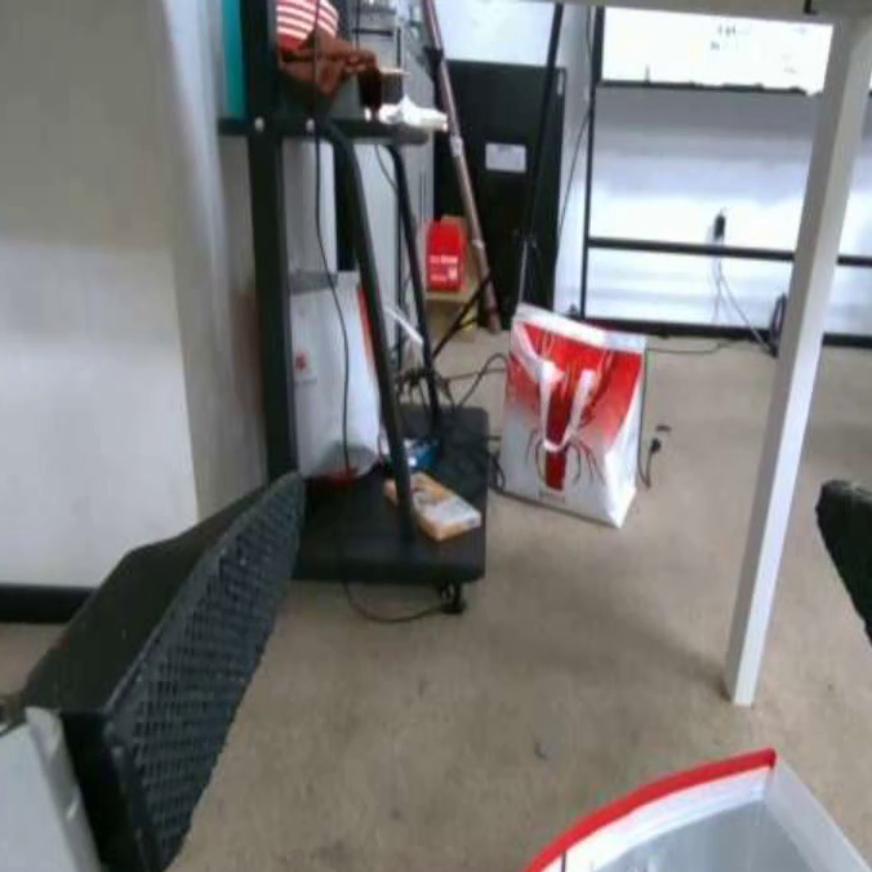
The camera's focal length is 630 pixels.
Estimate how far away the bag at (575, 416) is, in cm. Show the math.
Real size ≈ 28.1 cm
Endpoints: (505, 410), (640, 423)
Apparent size = √((640 − 505)² + (423 − 410)²) = 136 px
Distance from the camera = focal length × real size / apparent size = 630 × 28.1 / 136 = 130.2 cm
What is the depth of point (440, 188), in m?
2.625
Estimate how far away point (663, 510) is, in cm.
139.1
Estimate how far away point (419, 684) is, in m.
0.880
